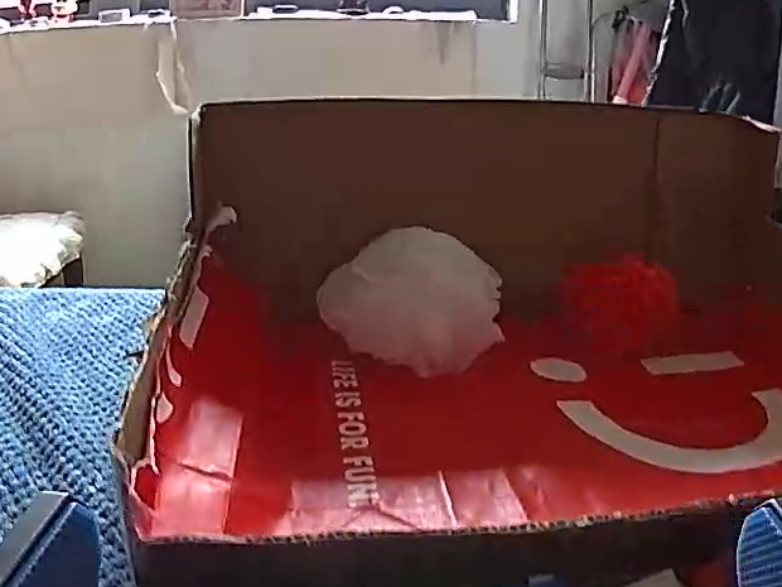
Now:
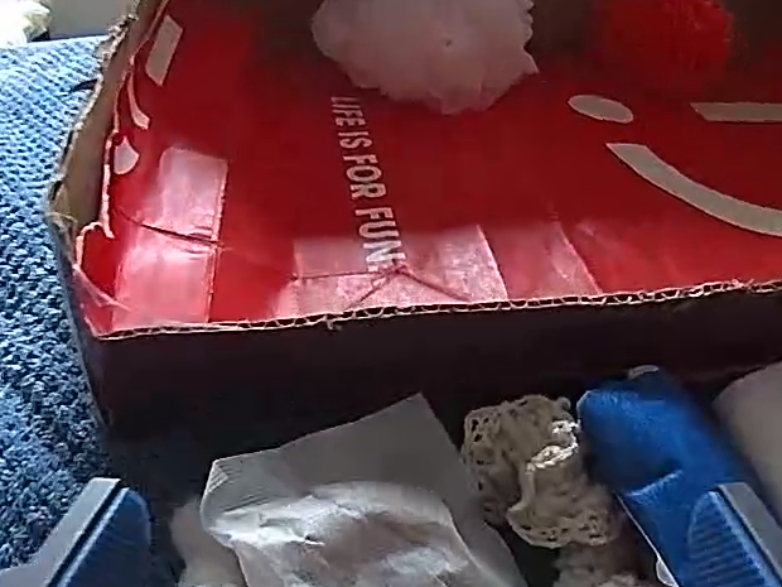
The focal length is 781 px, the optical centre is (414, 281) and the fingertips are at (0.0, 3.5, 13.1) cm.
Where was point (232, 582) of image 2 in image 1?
out of view
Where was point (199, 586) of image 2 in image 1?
out of view
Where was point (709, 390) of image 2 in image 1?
out of view
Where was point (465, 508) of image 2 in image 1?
out of view
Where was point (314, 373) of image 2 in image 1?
[299, 575]
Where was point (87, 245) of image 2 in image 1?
[139, 477]
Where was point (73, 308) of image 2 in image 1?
[125, 520]
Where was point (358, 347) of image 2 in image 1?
[333, 558]
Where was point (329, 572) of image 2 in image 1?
out of view
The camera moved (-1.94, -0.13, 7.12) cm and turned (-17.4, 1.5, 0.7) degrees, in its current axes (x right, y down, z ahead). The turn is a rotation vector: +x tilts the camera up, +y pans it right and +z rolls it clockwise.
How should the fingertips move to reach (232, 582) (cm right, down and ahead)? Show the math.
Same point in image 1: out of view, so can't triangulate
Estimated depth: about 13.7 cm
Right of the camera: about -3.4 cm
Down from the camera: about 5.7 cm
Offset = (right, down, depth) - fingertips = (-3.4, 5.7, 13.7) - (0.0, 3.5, 13.1) = (-3.4, 2.2, 0.6) cm
If I closed now, would that point be between the fingertips? no
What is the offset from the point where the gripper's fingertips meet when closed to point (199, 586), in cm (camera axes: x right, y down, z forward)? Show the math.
Same point in image 1: out of view, so can't triangulate
Estimated depth: about 13.7 cm
Right of the camera: about -4.1 cm
Down from the camera: about 5.8 cm
Offset = (right, down, depth) - fingertips = (-4.1, 5.8, 13.7) - (0.0, 3.5, 13.1) = (-4.1, 2.3, 0.6) cm
If I closed now, would that point be between the fingertips? no
